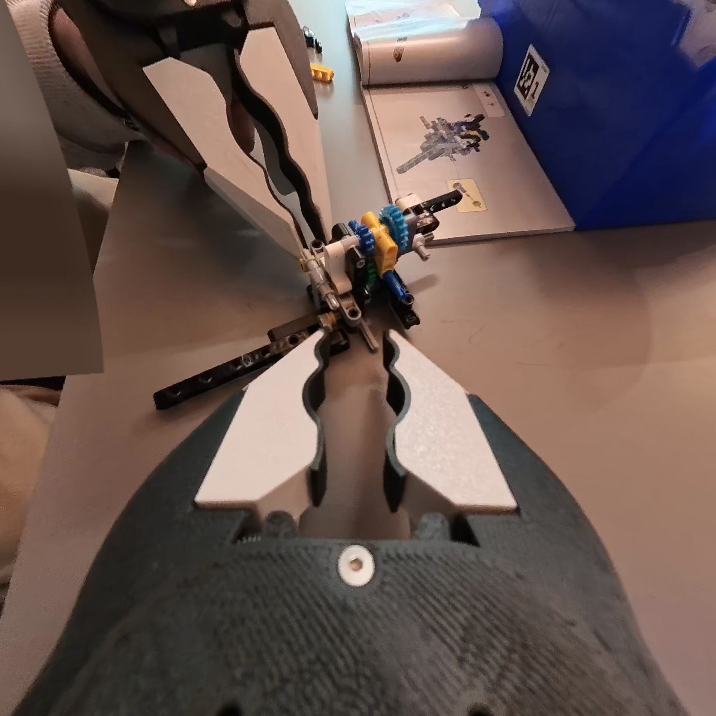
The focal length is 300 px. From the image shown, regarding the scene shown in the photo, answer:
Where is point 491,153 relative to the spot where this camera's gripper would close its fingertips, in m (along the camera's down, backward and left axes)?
(-0.154, -0.095, -0.110)

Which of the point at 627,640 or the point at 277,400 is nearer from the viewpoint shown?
the point at 627,640

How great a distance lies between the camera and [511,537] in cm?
5.8

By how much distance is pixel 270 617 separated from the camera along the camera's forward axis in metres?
0.044

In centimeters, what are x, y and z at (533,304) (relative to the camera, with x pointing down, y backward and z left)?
(-3.4, -19.4, -11.3)

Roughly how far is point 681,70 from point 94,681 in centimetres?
27.0

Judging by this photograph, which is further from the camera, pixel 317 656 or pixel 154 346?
pixel 154 346

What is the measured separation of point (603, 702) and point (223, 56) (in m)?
0.246

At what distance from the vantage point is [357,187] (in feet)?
0.765

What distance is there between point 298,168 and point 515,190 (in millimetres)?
173

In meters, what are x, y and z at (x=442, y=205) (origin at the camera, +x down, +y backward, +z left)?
(-0.087, -0.172, -0.049)

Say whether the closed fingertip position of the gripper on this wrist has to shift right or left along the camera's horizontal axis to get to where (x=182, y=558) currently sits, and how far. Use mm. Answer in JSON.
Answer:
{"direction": "left", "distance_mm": 32}

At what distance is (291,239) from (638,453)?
216mm

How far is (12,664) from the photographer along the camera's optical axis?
11.9cm

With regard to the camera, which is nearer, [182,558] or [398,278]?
[182,558]

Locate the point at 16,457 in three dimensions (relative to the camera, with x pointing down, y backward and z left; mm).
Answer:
(83, -251, 285)

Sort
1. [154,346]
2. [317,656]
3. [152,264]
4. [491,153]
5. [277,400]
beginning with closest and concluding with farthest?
[317,656] < [277,400] < [154,346] < [152,264] < [491,153]

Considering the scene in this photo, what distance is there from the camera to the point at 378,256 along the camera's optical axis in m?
0.144

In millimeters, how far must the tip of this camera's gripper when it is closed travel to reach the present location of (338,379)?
34

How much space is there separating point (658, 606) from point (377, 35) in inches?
17.07

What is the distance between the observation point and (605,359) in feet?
0.588

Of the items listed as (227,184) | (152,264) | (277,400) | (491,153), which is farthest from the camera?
(491,153)

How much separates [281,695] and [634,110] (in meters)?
0.268

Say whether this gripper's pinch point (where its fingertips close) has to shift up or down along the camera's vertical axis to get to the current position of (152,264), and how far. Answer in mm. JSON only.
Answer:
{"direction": "up", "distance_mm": 47}

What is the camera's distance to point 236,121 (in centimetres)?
18.2

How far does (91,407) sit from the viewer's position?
16.1 centimetres

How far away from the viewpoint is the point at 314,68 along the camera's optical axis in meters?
0.282
